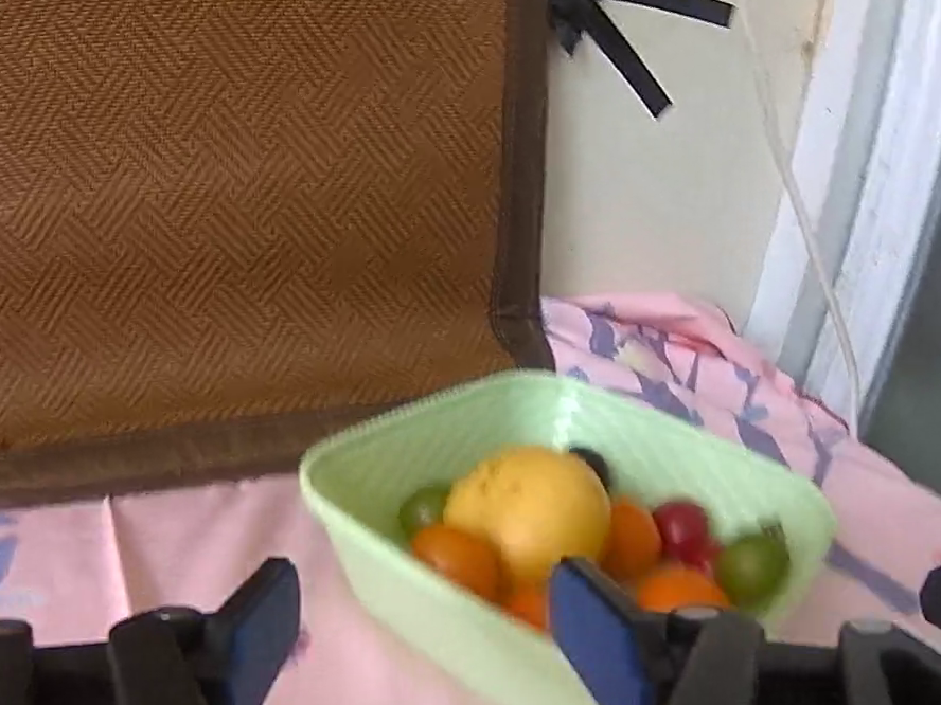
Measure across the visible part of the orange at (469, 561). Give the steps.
True size: about 3.3 cm
Edge pixels: (418, 532), (504, 581)
Size in pixels = sqrt((504 - 418)^2 + (581 - 532)^2) = 99 px
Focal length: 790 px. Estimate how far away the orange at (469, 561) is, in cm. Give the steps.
Depth = focal length * true size / size in pixels = 790 * 3.3 / 99 = 26.3 cm
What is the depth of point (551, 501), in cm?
27.2
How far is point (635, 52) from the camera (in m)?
0.479
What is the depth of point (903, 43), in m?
0.488
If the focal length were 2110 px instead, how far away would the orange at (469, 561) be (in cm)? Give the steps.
Depth = focal length * true size / size in pixels = 2110 * 3.3 / 99 = 70.3 cm
